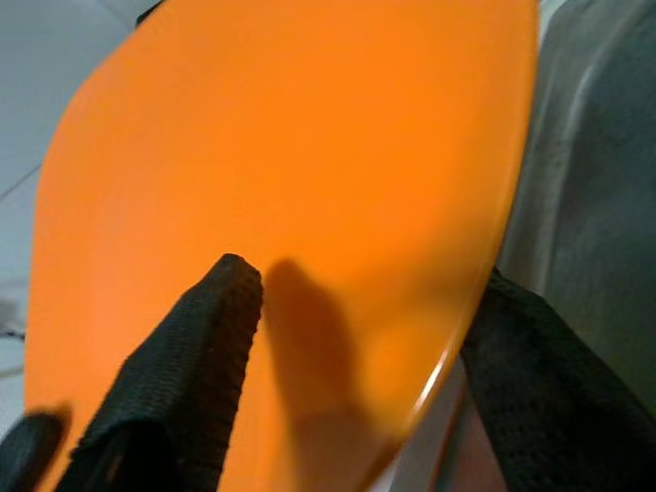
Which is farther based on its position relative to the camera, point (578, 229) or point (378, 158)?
point (578, 229)

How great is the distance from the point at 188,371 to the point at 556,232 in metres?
0.172

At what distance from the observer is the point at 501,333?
74 mm

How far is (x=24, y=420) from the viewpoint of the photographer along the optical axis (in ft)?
0.531

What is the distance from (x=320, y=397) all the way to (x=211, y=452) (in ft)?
0.104

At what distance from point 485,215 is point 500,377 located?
0.030 meters

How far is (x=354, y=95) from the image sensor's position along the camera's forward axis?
11.2 centimetres

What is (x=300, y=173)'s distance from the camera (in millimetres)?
117

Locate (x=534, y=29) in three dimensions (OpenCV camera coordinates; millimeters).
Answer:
(43, -44, 84)

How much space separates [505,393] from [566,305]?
0.111 meters

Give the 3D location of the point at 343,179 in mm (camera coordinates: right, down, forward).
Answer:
(4, -16, 107)

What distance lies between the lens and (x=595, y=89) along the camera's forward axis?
0.225 m

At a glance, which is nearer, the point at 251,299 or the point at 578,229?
the point at 251,299

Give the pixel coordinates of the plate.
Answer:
(309, 154)

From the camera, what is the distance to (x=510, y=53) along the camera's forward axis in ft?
0.276

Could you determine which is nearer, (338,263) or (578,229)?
(338,263)

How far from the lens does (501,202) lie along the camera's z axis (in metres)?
0.077

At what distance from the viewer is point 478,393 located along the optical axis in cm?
8.0
